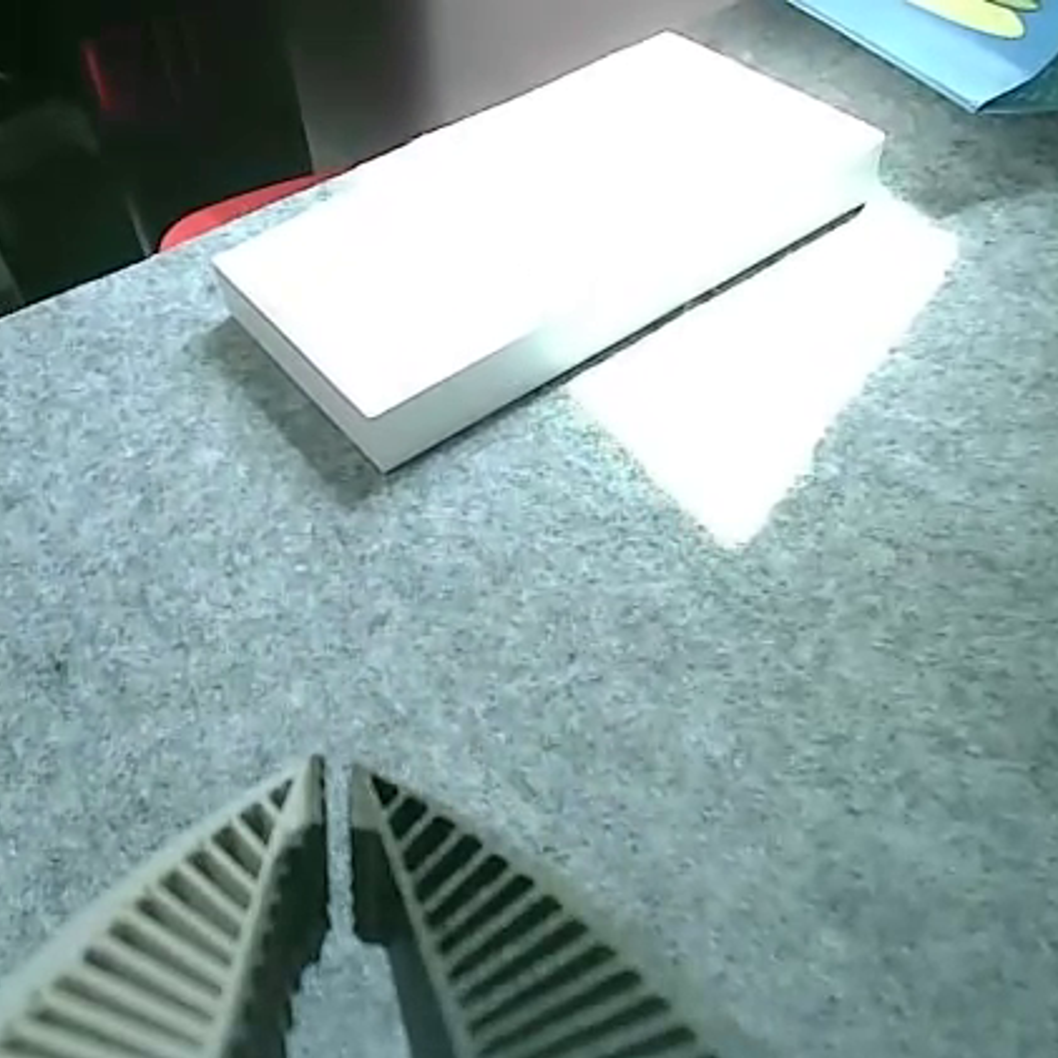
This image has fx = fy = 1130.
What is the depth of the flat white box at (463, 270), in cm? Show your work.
Actual size ~ 19.0 cm
Endpoints: (281, 371), (789, 90)
Size in pixels = sqrt((789 - 281)**2 + (371 - 90)**2) = 581 px
Distance from the camera = focal length * actual size / size in pixels = 1130 * 19.0 / 581 = 37.0 cm
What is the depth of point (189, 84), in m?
1.024
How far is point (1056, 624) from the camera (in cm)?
25.6
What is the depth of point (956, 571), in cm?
26.9
